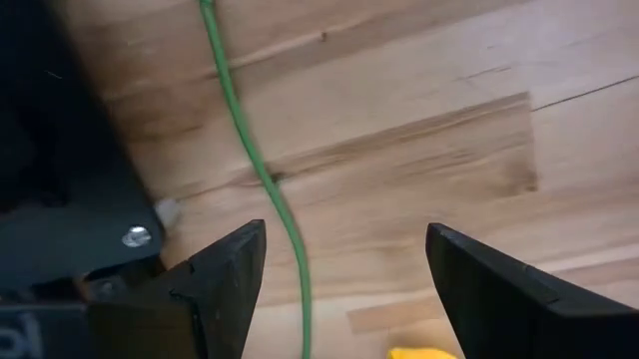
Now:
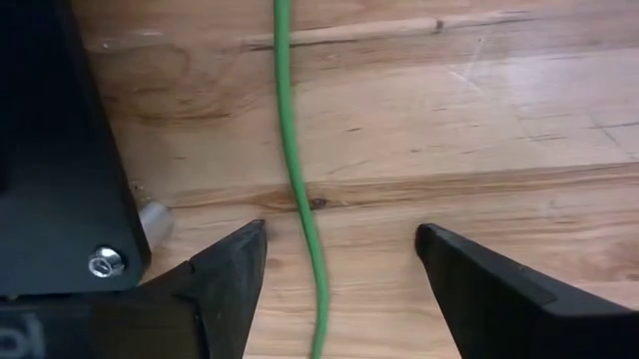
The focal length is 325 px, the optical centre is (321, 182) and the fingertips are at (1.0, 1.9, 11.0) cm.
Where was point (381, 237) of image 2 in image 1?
[331, 192]
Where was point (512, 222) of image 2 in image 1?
[424, 162]
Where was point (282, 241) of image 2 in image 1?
[258, 211]
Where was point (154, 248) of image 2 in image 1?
[169, 230]
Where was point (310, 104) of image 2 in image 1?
[253, 105]
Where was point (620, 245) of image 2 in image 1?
[509, 166]
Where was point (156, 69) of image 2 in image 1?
[149, 104]
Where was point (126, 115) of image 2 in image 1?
[135, 140]
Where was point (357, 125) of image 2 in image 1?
[290, 113]
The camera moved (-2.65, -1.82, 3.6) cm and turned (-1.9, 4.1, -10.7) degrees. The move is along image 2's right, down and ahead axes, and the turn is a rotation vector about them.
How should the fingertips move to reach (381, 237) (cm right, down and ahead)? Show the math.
Match in image 1: (331, 192)
Lens distortion: small
Without the rotation = (331, 192) rotated by (1.9, -4.1, 10.7) degrees = (307, 181)
Shift in x = 307 − 381 = -74 px
Pixels from centre = 307 − 321 = -14 px
Depth = (focal length × move right − pixels from centre × move ahead) / shift = (325 × (-2.65) − (-14) × 3.6) / (-74) = (-861.25 − (-50.4)) / (-74) = -810.85 / (-74) = 11.0 cm
Right of the camera = (x − centre x) × depth / focal length = (381 − 321) × 11.0 / 325 = 2.0 cm
Down from the camera = (y − centre y) × depth / focal length = (237 − 182) × 11.0 / 325 = 1.9 cm
From the fingertips = (right, down, depth) − fingertips = (2.0, 1.9, 11.0) − (1.0, 1.9, 11.0) = (1.0, 0.0, 0.0) cm
Would the fingertips close on that exact spot? yes
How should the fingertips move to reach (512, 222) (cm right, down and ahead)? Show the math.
Match in image 1: (424, 162)
Lens distortion: small
Without the rotation = (424, 162) rotated by (1.9, -4.1, 10.7) degrees = (402, 169)
Shift in x = 402 − 512 = -110 px
Pixels from centre = 402 − 321 = 81 px
Depth = (focal length × move right − pixels from centre × move ahead) / shift = (325 × (-2.65) − 81 × 3.6) / (-110) = (-861.25 − 291.6) / (-110) = -1152.85 / (-110) = 10.5 cm
Right of the camera = (x − centre x) × depth / focal length = (512 − 321) × 10.5 / 325 = 6.2 cm
Down from the camera = (y − centre y) × depth / focal length = (222 − 182) × 10.5 / 325 = 1.3 cm
From the fingertips = (right, down, depth) − fingertips = (6.2, 1.3, 10.5) − (1.0, 1.9, 11.0) = (5.2, -0.6, -0.5) cm
Would the fingertips close on that exact spot? no
